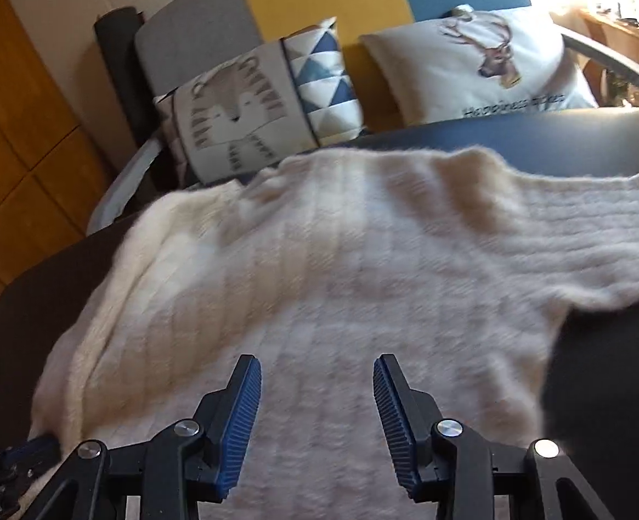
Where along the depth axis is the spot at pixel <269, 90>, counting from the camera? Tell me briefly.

The depth of the spot at pixel <269, 90> is 0.708 meters.

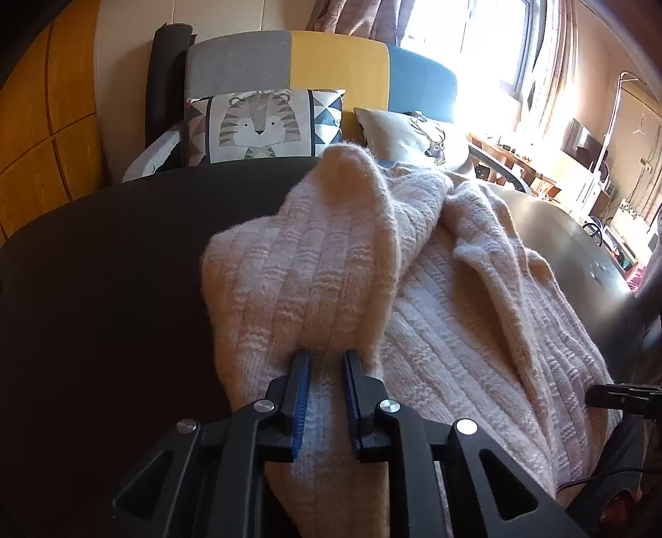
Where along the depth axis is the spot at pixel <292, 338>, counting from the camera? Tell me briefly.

The depth of the spot at pixel <292, 338> is 0.117 meters.

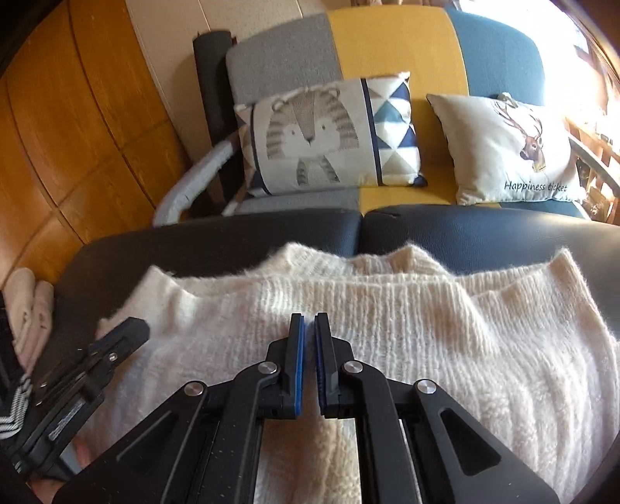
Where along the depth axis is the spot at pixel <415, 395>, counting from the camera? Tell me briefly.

The depth of the spot at pixel <415, 395> is 0.062 meters.

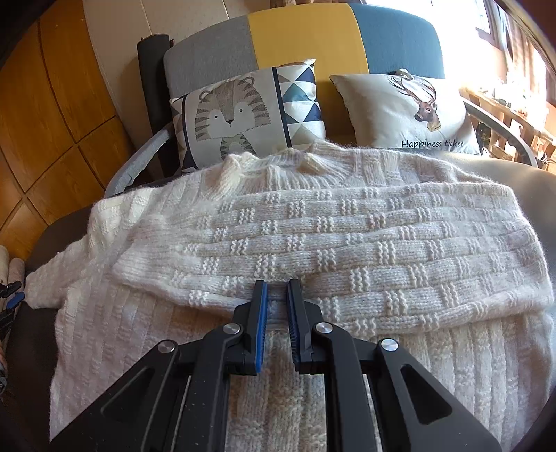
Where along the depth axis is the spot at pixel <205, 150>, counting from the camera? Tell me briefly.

The depth of the spot at pixel <205, 150> is 0.630 meters.

